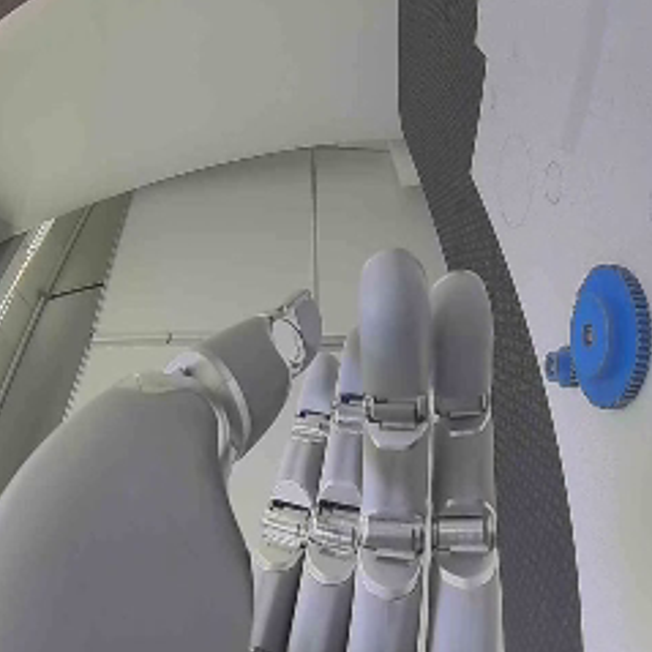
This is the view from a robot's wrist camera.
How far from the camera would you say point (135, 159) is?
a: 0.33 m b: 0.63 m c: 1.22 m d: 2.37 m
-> c
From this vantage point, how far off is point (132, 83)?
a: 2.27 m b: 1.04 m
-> b
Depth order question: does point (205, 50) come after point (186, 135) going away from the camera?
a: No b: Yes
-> a
